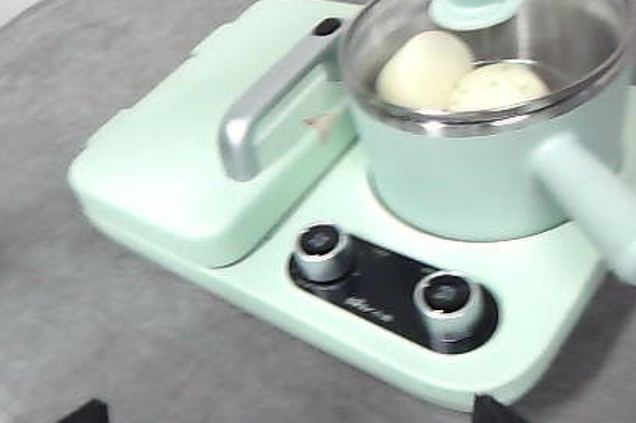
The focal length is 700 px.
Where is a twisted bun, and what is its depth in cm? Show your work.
Position in the image: (498, 83)
Opposite edges: (451, 94), (541, 81)
Size in the image = √((541 - 451)² + (94 - 81)²) = 91 px
Real size ≈ 5.1 cm
Distance = focal length · real size / size in the image = 700 · 5.1 / 91 = 39.2 cm
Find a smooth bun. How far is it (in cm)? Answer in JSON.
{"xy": [425, 68], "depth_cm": 42.5}
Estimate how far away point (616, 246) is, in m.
0.306
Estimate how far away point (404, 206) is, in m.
0.421
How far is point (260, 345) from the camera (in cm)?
47.0
